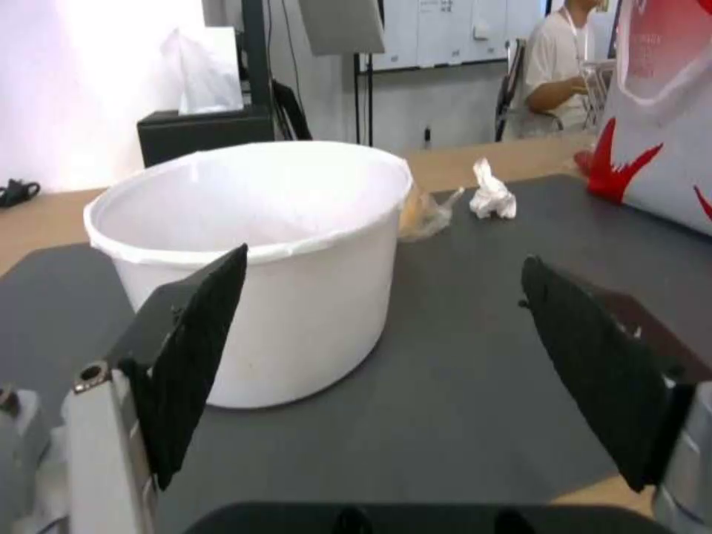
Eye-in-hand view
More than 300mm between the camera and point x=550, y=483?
No
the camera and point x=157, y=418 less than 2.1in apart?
No
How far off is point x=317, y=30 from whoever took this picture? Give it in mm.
1854mm
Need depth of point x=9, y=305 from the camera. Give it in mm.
340mm
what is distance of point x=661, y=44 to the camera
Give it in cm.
37.6cm
